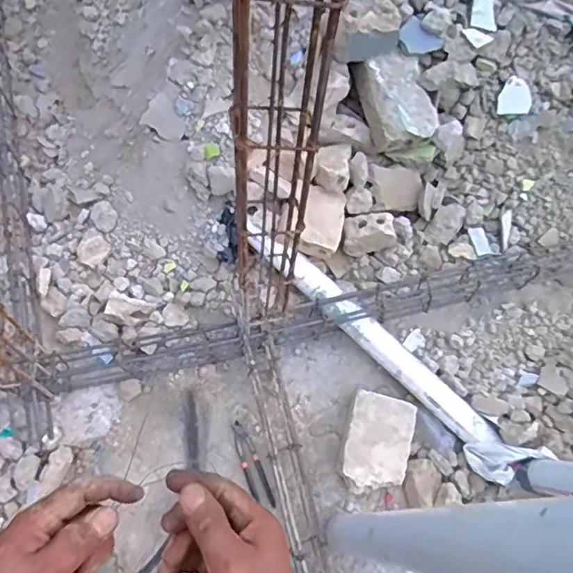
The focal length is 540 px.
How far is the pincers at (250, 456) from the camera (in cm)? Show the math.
Opposite edges: (238, 420), (270, 506)
Actual size: about 21.9 cm
Apparent size = sqrt((270 - 238)^2 + (506 - 420)^2) = 92 px
Distance = focal length * actual size / apparent size = 540 * 21.9 / 92 = 128.5 cm
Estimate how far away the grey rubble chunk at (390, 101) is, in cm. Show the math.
Opposite edges: (382, 54), (411, 147)
Actual size: about 25.6 cm
Apparent size = sqrt((411 - 382)^2 + (147 - 54)^2) = 97 px
Distance = focal length * actual size / apparent size = 540 * 25.6 / 97 = 142.5 cm
